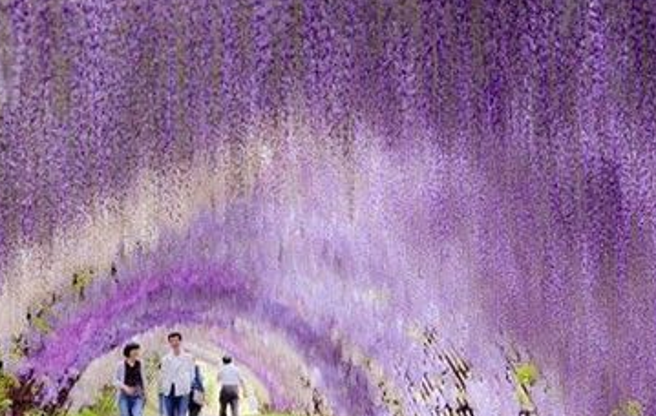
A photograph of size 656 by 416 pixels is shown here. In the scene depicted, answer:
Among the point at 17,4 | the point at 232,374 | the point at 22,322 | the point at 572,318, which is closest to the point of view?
the point at 17,4

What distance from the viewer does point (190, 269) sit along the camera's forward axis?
33.4m

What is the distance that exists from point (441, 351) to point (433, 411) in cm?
414

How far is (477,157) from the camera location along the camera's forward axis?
35.6 ft

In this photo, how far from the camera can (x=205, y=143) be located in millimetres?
10235

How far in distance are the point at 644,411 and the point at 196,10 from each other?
5.92 meters

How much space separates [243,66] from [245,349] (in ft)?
162

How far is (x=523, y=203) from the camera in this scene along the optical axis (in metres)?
12.1

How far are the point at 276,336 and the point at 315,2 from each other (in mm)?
37183

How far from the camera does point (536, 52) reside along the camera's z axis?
9069mm

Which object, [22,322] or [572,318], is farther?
[22,322]

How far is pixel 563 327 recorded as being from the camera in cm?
1405

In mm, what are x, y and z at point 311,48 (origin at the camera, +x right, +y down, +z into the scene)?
(-76, -742, 8737)

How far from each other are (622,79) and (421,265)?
27.9 ft

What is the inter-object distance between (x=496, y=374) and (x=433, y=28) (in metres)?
12.2

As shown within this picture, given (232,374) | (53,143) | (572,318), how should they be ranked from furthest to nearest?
(232,374)
(572,318)
(53,143)

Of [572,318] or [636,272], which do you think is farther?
[572,318]

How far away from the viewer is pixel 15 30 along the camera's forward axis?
28.1 ft

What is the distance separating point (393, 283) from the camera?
23.0 m

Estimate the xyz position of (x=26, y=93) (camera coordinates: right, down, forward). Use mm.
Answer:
(-1478, -560, 9284)

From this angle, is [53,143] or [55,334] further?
[55,334]

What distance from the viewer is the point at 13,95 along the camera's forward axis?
9.17m

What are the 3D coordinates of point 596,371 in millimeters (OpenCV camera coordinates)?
(2034, 1239, 14144)
